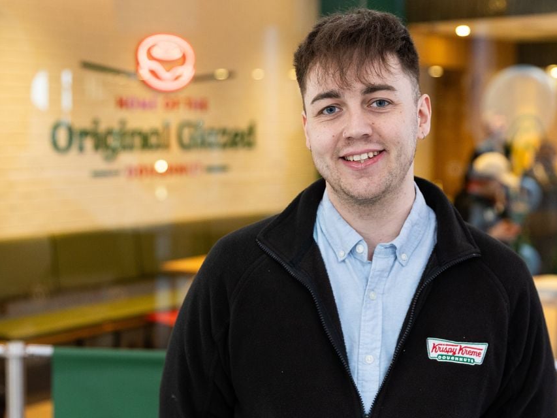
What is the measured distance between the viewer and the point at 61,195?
427cm

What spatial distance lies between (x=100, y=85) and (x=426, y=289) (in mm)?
3092

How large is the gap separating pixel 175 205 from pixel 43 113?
2.91ft

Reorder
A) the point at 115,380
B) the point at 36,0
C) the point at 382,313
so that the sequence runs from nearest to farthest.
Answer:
the point at 382,313 → the point at 115,380 → the point at 36,0

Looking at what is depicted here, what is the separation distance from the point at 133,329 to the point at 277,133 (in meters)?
1.45

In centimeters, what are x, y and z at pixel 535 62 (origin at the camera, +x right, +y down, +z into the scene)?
(170, -97, 546)

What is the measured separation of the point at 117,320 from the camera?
4.56 meters

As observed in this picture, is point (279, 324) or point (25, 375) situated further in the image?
point (25, 375)

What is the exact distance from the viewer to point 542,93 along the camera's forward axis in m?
5.51

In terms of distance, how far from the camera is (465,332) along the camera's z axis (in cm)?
157

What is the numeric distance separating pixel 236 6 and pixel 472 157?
191cm

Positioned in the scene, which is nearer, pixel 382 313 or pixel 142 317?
pixel 382 313

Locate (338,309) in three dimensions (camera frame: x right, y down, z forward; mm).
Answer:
(116, 193, 1598)

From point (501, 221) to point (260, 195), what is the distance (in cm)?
158

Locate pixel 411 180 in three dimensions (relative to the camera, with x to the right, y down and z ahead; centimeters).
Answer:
(27, -6, 166)

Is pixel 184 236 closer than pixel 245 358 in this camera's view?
No

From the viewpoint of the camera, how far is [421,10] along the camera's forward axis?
17.5 ft

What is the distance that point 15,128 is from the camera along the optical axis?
4.14m

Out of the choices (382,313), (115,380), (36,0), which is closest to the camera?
(382,313)

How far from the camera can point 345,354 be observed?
155 cm

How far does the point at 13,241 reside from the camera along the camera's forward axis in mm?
4196

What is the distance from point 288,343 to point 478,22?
4302 mm

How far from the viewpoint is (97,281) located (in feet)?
14.6
